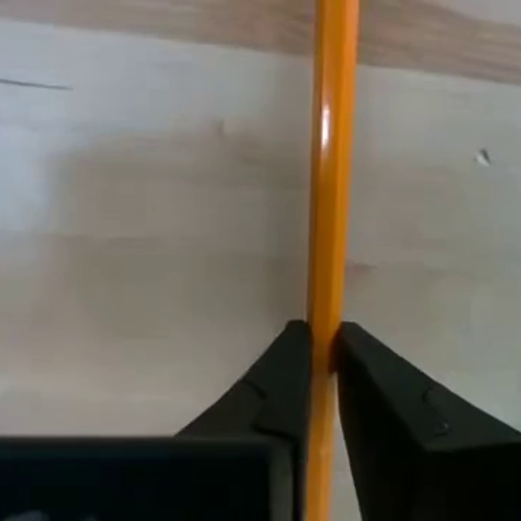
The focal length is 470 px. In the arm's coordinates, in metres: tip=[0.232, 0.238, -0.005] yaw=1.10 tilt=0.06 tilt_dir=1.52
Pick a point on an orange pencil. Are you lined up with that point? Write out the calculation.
Orange pencil: pixel (329, 159)
Spot straight below the gripper: (327, 330)
Offset right in the image ≈ -0.001 m
Offset up in the image ≈ 0.042 m
Image right, in the arm's axes = (cos(yaw), sin(yaw)) = (cos(1.10), sin(1.10)) = (0.454, 0.891)
Image up, in the arm's axes = (-sin(yaw), cos(yaw)) = (-0.891, 0.454)
Move = offset right × image right + offset up × image up = -0.001 × (0.454, 0.891) + 0.042 × (-0.891, 0.454) = (-0.038, 0.018) m
Target = tip + move = (0.232, 0.238) + (-0.038, 0.018) = (0.194, 0.256) m
Distance to move = √((-0.038)² + 0.018²) = 0.042 m
Lined up (within 0.02 m)? 0.042 ≥ 0.02, so no
